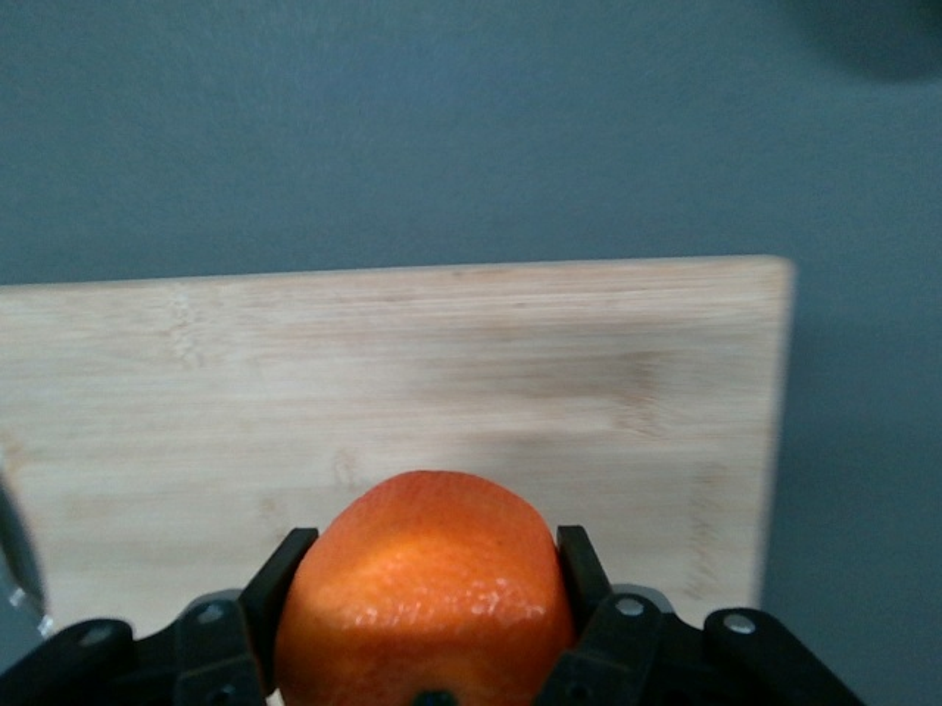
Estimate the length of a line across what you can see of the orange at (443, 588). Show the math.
Actual size: about 5.9 cm
Endpoints: (290, 588), (564, 588)
Apparent size = 564 - 290 = 274 px
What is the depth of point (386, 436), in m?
0.239
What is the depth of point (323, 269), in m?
0.234
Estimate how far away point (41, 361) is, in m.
0.232
